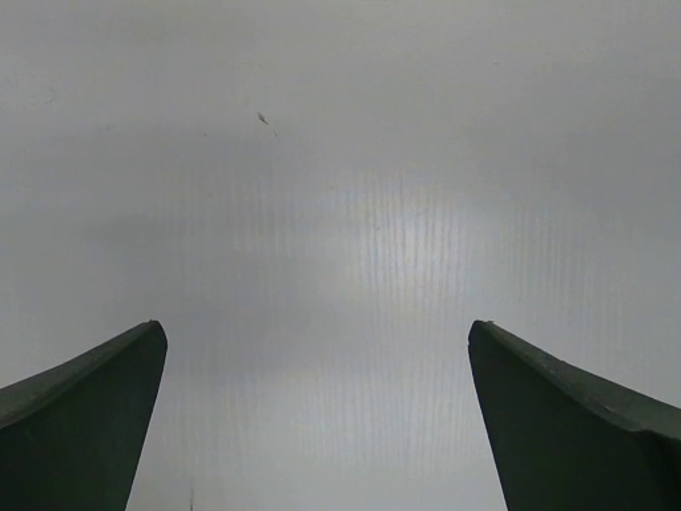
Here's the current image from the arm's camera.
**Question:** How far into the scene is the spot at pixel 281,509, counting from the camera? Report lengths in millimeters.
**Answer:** 303

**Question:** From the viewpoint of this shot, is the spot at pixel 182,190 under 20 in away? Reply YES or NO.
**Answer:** YES

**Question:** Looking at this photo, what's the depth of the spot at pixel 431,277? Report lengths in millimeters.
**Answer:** 302

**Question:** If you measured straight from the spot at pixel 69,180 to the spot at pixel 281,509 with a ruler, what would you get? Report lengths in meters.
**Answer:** 0.223

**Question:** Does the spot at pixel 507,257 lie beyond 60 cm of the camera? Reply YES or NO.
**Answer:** NO

